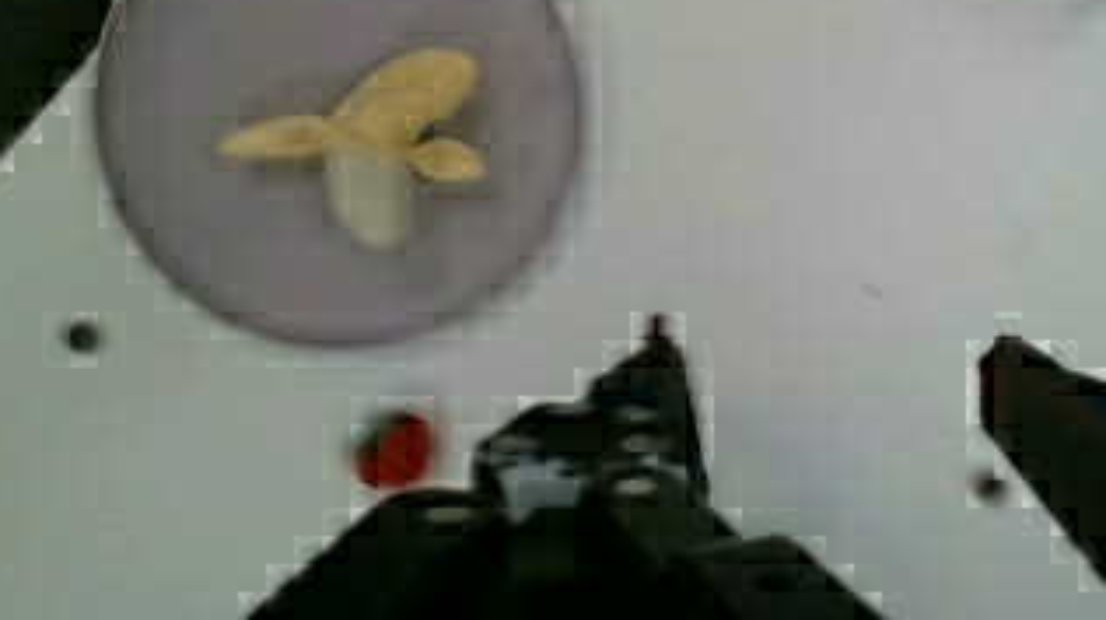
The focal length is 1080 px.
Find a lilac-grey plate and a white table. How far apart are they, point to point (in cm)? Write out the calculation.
Lilac-grey plate: pixel (222, 5), depth: about 53.1 cm
White table: pixel (855, 96), depth: about 55.5 cm
Difference across the image: about 31.9 cm
Depth difference = 55.5 - 53.1 = 2.4 cm
Distance = sqrt(difference across the image^2 + depth difference^2) = sqrt(31.9^2 + 2.4^2) = 32.0 cm
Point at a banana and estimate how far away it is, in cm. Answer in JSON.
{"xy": [372, 138], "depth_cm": 52.6}
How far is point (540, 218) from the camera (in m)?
0.548
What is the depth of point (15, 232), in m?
0.550
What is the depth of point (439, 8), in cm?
53.9
